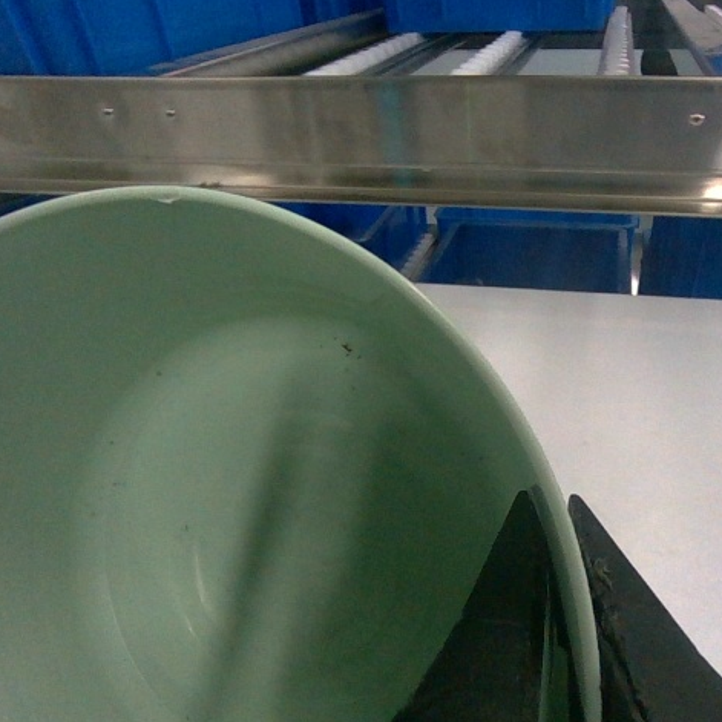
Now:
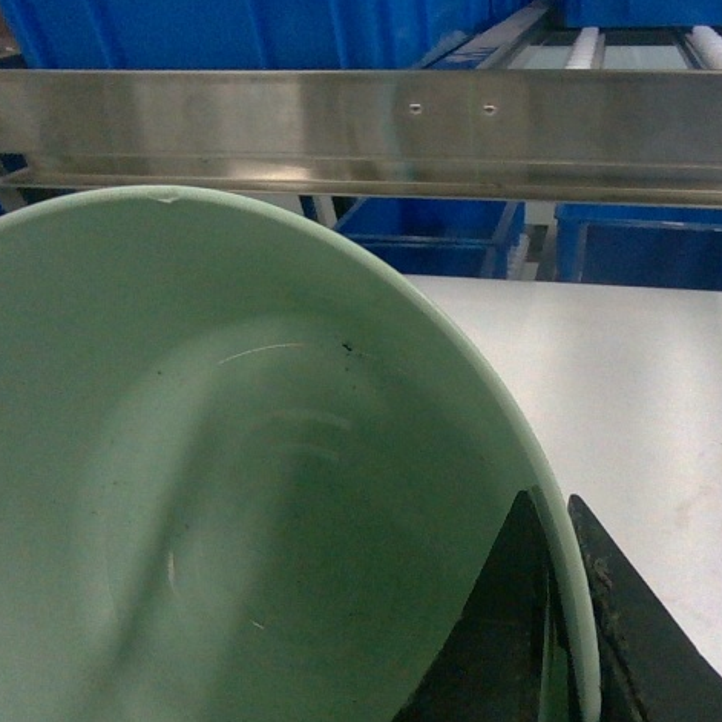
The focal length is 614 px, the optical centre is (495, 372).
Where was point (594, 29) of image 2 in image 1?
[416, 35]
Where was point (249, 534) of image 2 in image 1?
moved
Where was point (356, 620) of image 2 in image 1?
moved
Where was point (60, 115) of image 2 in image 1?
out of view
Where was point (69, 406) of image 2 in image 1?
moved
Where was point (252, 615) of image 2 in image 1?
moved
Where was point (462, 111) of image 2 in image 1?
[136, 114]
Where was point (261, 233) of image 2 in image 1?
on the gripper
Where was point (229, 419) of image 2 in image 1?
moved
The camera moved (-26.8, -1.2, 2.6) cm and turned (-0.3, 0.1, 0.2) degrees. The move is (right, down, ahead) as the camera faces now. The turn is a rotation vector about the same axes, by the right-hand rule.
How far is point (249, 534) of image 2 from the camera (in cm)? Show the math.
Match in image 1: it moved, so can't triangulate
Depth ≈ 12.1 cm
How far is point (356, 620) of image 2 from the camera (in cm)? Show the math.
Match in image 1: it moved, so can't triangulate
Depth ≈ 11.4 cm
